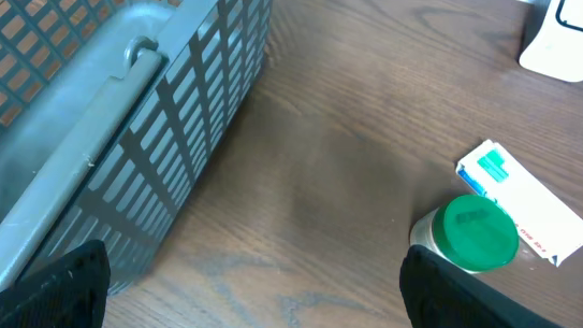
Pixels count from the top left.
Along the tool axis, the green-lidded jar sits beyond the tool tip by 6.7 inches.
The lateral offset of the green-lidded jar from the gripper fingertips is 7.3 inches to the right.
